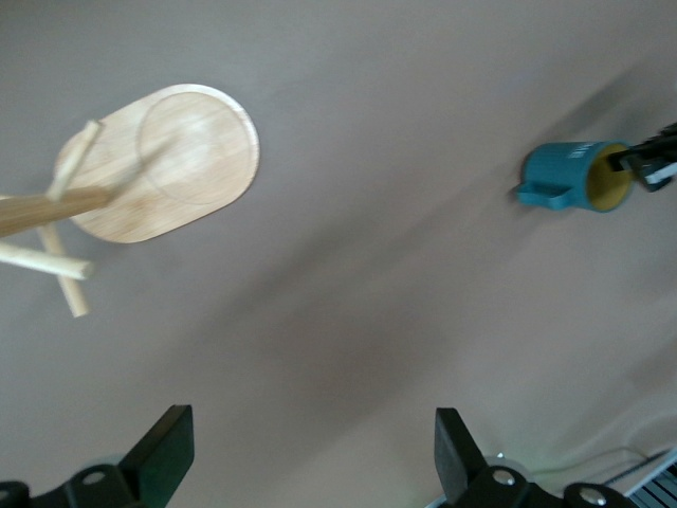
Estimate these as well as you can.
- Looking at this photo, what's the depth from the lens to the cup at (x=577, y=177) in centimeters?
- 44.2 cm
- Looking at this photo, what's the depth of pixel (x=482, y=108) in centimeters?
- 50.9 cm
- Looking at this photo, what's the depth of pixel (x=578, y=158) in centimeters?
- 44.5 cm
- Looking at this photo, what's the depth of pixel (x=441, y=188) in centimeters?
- 52.3 cm
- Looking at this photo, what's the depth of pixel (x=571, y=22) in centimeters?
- 50.7 cm
